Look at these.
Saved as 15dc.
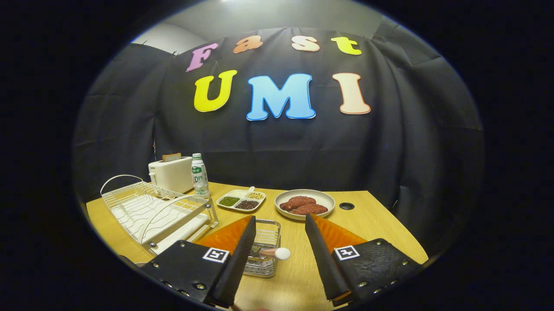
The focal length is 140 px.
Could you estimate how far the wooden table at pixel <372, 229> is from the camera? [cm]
27.7 centimeters.
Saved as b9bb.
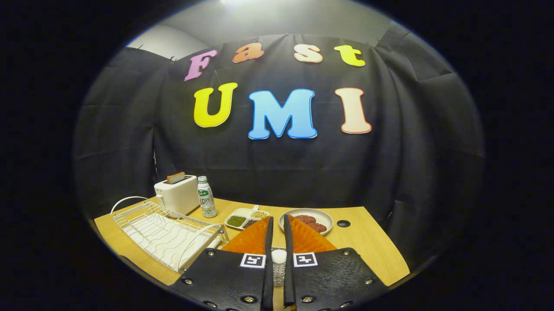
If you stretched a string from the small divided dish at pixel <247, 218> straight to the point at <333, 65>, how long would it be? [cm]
102.0 centimeters.
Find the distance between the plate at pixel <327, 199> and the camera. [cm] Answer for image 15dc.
47.4 centimeters.
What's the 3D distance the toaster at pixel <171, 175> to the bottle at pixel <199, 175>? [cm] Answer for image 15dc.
12.5 centimeters.
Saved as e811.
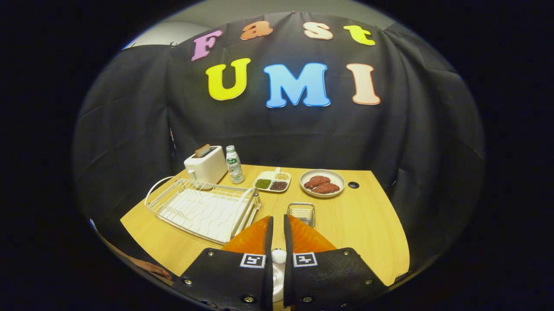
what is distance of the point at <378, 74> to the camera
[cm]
50.0 centimeters.
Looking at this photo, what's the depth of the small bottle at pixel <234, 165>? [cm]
60.3 centimeters.
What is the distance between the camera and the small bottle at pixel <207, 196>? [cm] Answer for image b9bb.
48.3 centimeters.
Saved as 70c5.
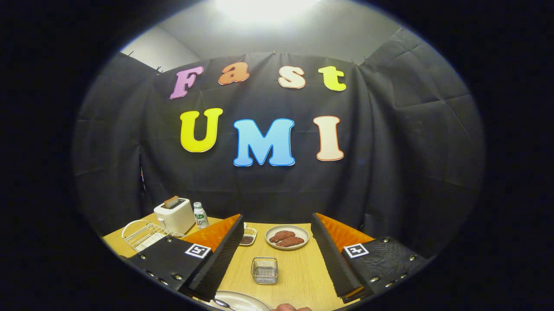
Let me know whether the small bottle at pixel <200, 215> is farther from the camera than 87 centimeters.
No.
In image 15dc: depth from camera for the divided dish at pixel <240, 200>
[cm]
47.6 centimeters.
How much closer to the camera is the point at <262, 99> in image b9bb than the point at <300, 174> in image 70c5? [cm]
11.9 centimeters.
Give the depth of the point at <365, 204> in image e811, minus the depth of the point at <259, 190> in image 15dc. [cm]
-17.6 centimeters.
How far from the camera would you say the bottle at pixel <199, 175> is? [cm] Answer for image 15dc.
46.5 centimeters.
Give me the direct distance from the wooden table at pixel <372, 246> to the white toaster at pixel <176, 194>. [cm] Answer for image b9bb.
72.1 centimeters.
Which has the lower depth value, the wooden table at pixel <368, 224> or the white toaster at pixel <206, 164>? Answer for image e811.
The wooden table.
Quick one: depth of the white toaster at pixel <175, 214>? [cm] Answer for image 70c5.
44.3 centimeters.
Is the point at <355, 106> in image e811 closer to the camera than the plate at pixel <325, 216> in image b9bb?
No.
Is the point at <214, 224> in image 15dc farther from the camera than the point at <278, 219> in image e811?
No.
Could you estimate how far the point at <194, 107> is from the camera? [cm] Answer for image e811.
76.1 centimeters.
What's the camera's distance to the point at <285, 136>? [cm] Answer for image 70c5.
78.3 centimeters.
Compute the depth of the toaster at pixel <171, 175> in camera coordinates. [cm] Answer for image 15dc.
41.9 centimeters.
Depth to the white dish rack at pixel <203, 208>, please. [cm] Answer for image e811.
45.5 centimeters.
